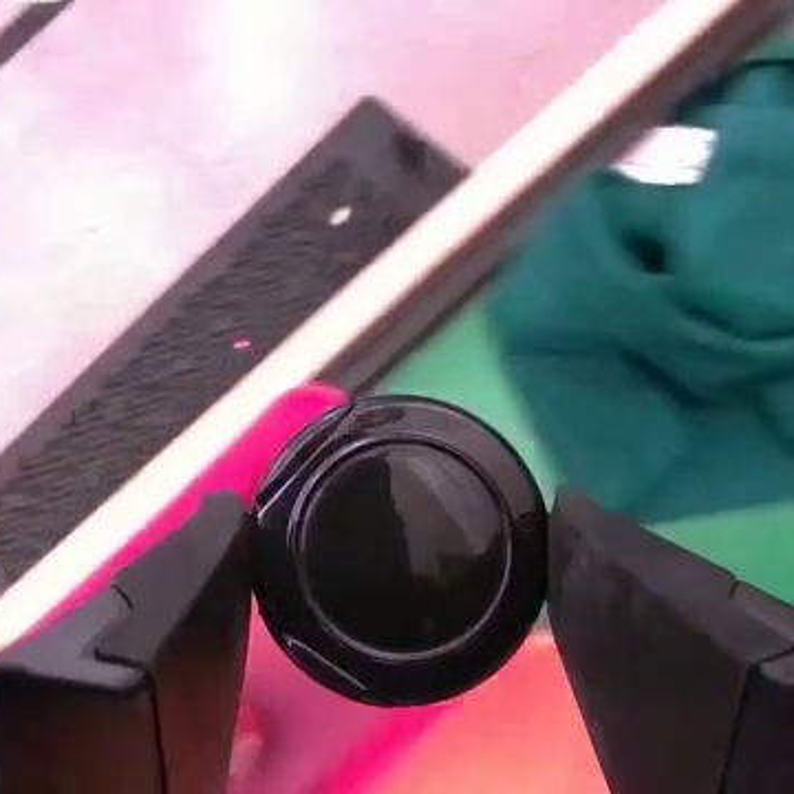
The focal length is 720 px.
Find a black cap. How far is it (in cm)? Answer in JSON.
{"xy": [276, 561], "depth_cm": 10.0}
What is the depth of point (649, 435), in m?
0.31
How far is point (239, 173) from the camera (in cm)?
123.0
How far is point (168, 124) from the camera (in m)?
1.29
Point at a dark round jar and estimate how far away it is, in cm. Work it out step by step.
Location: (402, 541)
Edge pixels: (398, 395), (398, 706)
Apparent span = 706 - 395 = 311 px
Real span ≈ 4.3 cm
Depth = focal length × real span / apparent span = 720 × 4.3 / 311 = 10.0 cm
